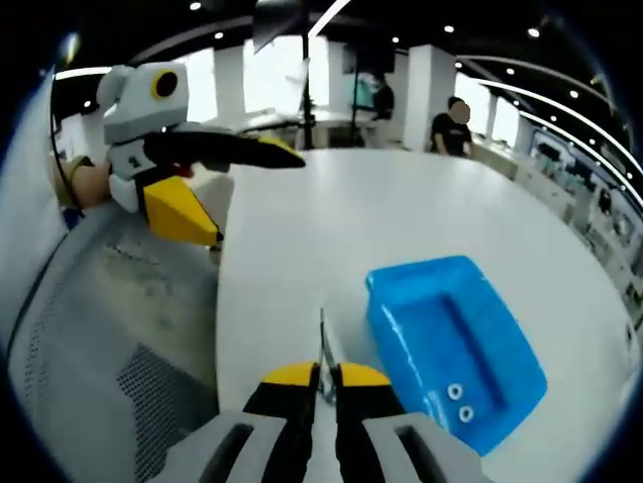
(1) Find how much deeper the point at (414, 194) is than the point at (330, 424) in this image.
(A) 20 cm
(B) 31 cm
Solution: B
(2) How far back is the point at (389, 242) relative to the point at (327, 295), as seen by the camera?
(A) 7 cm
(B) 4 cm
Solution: A
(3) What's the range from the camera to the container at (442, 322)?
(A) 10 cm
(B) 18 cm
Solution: B
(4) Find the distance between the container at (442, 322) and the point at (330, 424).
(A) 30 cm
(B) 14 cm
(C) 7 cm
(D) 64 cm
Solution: B
